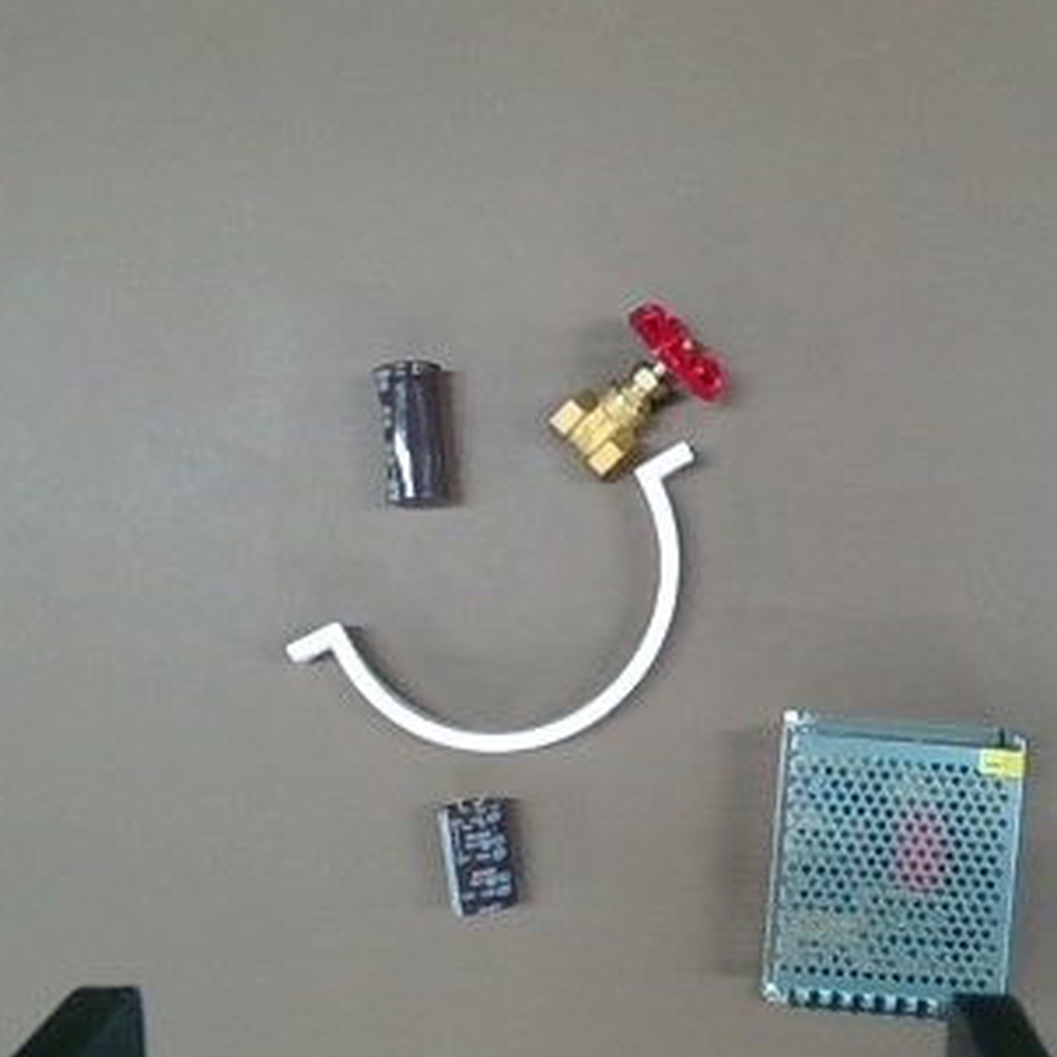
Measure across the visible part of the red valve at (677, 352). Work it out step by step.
True span ~ 5.0 cm
Opposite edges: (637, 312), (719, 393)
Apparent span = sqrt((719 - 637)**2 + (393 - 312)**2) = 115 px
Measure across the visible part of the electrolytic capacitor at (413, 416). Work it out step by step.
True span ~ 6.4 cm
Opposite edges: (409, 361), (420, 504)
Apparent span = sqrt((420 - 409)**2 + (504 - 361)**2) = 143 px
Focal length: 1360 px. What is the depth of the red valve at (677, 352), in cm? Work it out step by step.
Distance from the camera = focal length * true span / apparent span = 1360 * 5.0 / 115 = 59.1 cm
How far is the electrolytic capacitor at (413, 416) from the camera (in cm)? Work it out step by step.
Distance from the camera = focal length * true span / apparent span = 1360 * 6.4 / 143 = 60.9 cm
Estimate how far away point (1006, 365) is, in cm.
61.5
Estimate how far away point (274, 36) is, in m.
0.62
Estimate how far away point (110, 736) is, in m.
0.62
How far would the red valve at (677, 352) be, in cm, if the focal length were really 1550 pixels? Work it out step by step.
Distance from the camera = focal length * true span / apparent span = 1550 * 5.0 / 115 = 67.4 cm
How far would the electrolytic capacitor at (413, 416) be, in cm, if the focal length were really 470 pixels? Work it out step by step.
Distance from the camera = focal length * true span / apparent span = 470 * 6.4 / 143 = 21.0 cm
